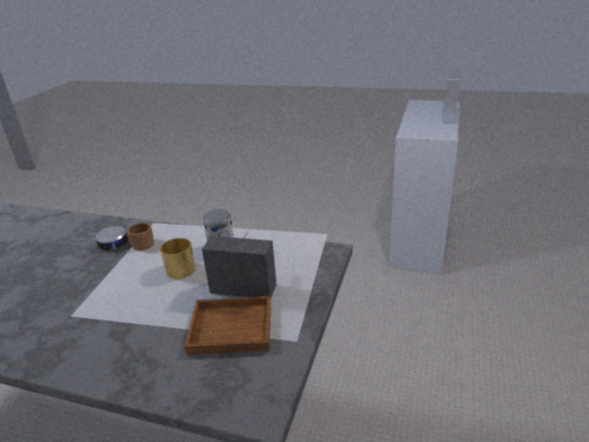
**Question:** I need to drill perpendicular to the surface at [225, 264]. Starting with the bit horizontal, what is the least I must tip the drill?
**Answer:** 0 degrees

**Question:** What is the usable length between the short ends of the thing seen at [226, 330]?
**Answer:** 16 centimeters

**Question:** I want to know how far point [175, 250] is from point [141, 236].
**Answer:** 13 centimeters

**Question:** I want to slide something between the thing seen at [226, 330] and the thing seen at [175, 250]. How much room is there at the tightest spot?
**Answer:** 13 centimeters

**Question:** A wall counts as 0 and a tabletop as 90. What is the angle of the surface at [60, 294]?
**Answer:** 90 degrees

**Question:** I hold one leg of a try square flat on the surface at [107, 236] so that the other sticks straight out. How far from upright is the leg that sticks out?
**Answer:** 1 degree

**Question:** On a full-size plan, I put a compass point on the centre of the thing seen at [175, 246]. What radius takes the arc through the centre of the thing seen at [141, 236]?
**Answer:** 19 centimeters

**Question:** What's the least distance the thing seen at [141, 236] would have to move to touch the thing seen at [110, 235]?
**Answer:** 2 centimeters

